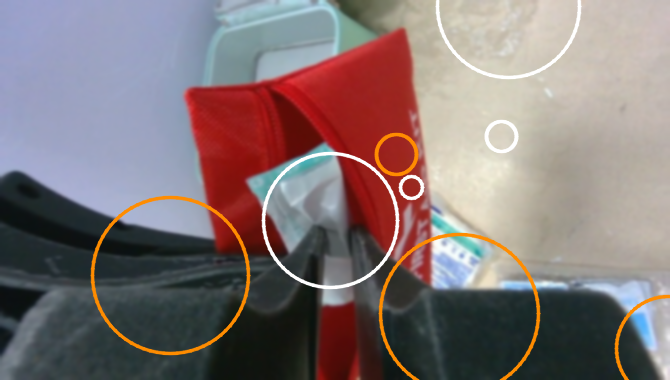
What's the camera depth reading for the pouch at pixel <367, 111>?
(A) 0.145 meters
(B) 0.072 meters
A
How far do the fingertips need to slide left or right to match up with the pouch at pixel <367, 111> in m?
0.013 meters right
